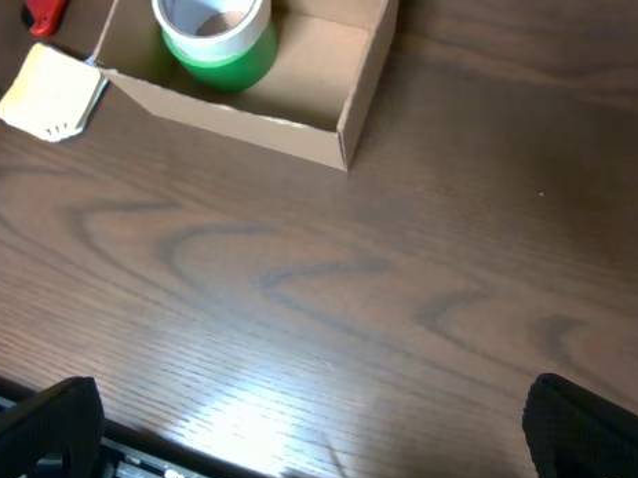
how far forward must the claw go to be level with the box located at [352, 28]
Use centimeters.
about 37.5 centimeters
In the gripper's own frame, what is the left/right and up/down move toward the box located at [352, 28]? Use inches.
1.4 inches to the right and 3.3 inches up
